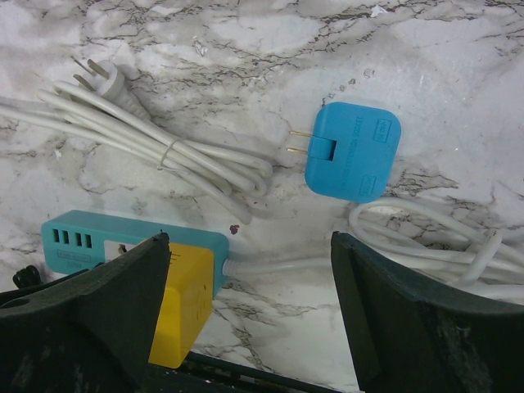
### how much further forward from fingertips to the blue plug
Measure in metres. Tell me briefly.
0.087 meters from the fingertips.

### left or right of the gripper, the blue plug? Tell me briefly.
Right, judging by the image.

